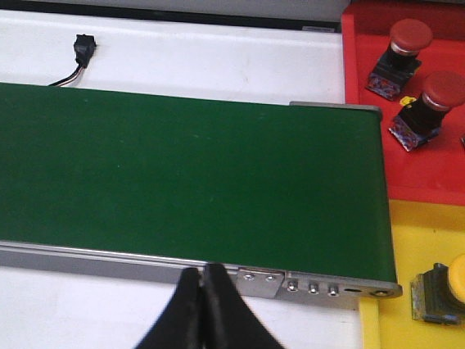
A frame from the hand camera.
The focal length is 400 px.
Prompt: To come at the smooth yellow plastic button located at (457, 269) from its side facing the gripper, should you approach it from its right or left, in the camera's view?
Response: left

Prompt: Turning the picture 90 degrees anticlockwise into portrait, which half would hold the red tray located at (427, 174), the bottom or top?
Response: top

